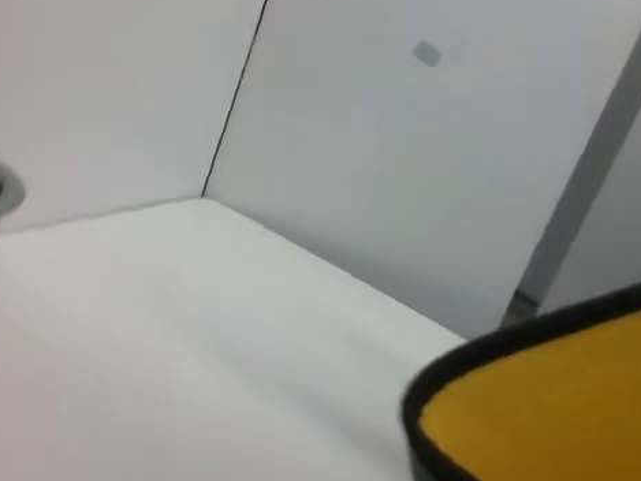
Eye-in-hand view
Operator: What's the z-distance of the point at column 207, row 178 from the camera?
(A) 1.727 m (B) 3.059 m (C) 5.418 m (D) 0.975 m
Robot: (D)
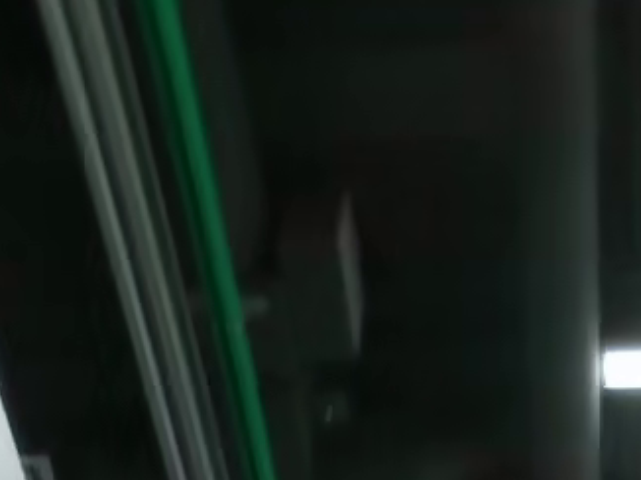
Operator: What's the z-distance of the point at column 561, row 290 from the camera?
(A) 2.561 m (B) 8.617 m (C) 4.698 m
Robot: (A)
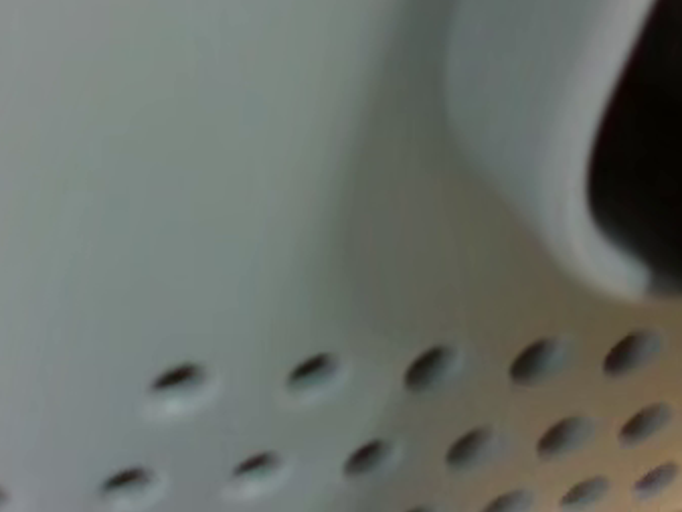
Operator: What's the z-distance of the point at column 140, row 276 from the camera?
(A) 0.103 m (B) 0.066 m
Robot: (B)
